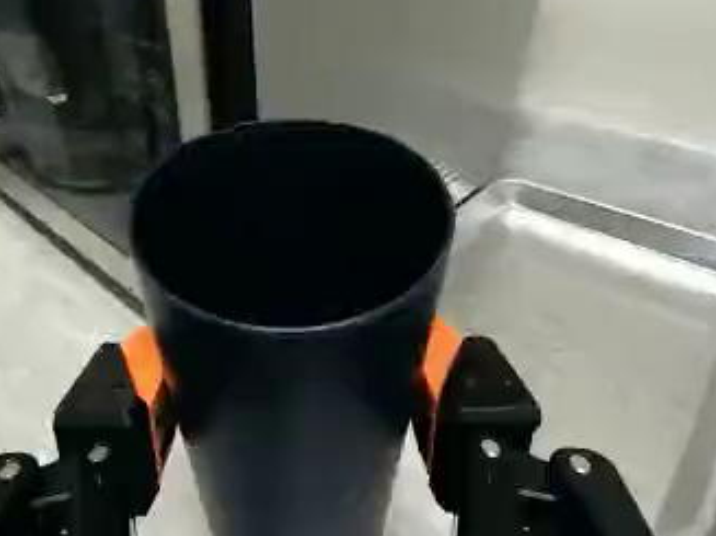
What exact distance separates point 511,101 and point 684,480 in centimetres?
32.9

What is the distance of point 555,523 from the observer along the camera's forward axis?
12.3 cm

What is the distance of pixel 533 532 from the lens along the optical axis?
0.123m

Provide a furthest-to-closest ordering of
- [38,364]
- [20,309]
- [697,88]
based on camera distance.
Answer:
1. [697,88]
2. [20,309]
3. [38,364]

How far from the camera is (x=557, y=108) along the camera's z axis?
0.541m

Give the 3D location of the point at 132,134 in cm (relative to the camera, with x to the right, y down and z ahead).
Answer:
(-12.5, -7.4, 27.1)

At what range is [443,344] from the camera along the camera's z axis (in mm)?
160

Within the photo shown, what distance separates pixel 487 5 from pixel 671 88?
0.217m

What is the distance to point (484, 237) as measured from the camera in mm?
512

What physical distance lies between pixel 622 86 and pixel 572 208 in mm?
122

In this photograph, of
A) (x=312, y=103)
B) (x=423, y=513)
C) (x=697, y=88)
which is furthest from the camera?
(x=697, y=88)

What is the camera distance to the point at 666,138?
1.627 feet

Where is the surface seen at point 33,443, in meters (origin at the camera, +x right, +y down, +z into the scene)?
(-0.190, 0.104, 0.292)

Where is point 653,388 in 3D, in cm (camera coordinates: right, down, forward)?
(19.0, 7.7, 37.1)

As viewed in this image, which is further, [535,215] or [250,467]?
[535,215]

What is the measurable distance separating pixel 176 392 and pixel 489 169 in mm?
454

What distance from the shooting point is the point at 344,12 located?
255mm

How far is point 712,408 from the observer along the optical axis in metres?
0.349

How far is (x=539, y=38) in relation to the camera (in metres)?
0.529

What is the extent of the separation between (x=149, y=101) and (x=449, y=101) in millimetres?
232

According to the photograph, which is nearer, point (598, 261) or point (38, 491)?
point (38, 491)

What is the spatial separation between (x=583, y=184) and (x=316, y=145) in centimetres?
45.4

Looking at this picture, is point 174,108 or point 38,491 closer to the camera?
point 38,491
